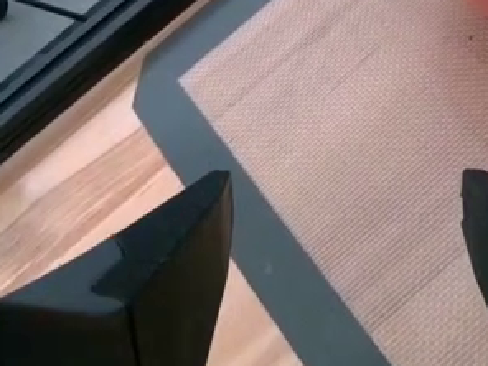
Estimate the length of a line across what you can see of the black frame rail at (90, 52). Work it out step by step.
Real span ~ 3.0 cm
Opposite edges: (70, 27), (107, 73)
Span in pixels = sqrt((107 - 70)**2 + (73 - 27)**2) = 59 px
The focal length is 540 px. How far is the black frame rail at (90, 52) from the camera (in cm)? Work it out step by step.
Distance = focal length * real span / span in pixels = 540 * 3.0 / 59 = 27.5 cm
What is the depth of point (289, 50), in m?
0.253
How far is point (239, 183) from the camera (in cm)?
23.2
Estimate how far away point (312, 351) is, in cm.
19.6
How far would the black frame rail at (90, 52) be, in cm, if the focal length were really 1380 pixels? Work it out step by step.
Distance = focal length * real span / span in pixels = 1380 * 3.0 / 59 = 70.2 cm
